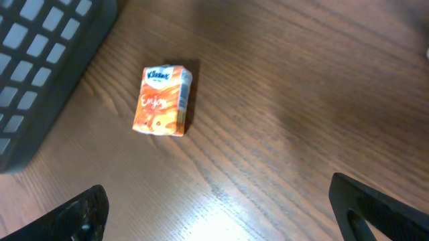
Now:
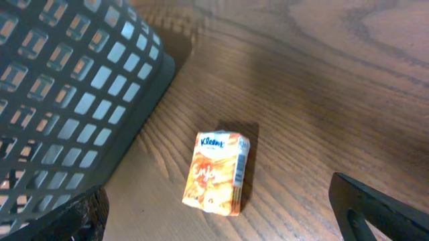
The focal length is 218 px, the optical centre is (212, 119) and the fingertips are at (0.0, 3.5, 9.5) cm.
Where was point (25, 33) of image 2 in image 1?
out of view
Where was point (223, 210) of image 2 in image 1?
[169, 130]
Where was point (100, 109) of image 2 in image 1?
[35, 45]
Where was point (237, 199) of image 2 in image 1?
[181, 121]
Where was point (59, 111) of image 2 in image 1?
out of view
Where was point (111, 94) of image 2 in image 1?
[47, 29]
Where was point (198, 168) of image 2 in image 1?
[145, 98]
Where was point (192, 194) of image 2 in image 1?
[141, 120]
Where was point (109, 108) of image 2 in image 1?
[46, 45]
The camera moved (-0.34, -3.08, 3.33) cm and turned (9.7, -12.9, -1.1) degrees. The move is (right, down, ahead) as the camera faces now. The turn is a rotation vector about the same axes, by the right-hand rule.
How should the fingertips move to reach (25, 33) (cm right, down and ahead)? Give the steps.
In image 1: out of view, so can't triangulate
Depth ≈ 18.8 cm
Right of the camera ≈ -16.3 cm
Down from the camera ≈ -7.5 cm
Offset = (right, down, depth) - fingertips = (-16.3, -7.5, 18.8) - (0.0, 3.5, 9.5) = (-16.3, -11.0, 9.3) cm
Would closing now pinch that exact spot? no
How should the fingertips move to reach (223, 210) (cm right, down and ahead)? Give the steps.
In image 1: (169, 130)
Lens distortion: small
Corrected for the turn = (169, 130) rotated by (-9.7, 12.9, 1.1) degrees = (218, 167)
Parallax in y = 167 - 210 = -43 px
Pixels from centre = 167 - 119 = 48 px
Depth = (focal length · move down - pixels from centre · move ahead) / parallax = (218 · (-3.08) - 48 · 3.33) / (-43) = (-671.44 - 159.84) / (-43) = -831.28 / (-43) = 19.3 cm
Right of the camera = (x - centre x) · depth / focal length = (223 - 212) · 19.3 / 218 = 1.0 cm
Down from the camera = (y - centre y) · depth / focal length = (210 - 119) · 19.3 / 218 = 8.1 cm
Offset = (right, down, depth) - fingertips = (1.0, 8.1, 19.3) - (0.0, 3.5, 9.5) = (1.0, 4.6, 9.8) cm
Would closing now pinch that exact spot? no
